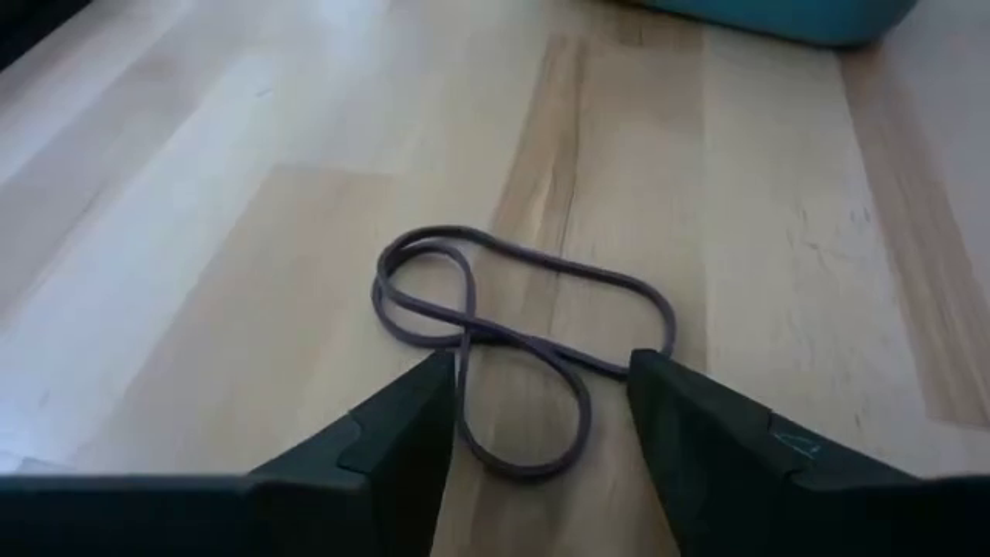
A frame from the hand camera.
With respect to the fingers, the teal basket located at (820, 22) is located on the right.
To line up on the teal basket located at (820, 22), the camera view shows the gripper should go up.
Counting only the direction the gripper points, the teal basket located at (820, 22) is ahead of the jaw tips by 8.8 centimetres.
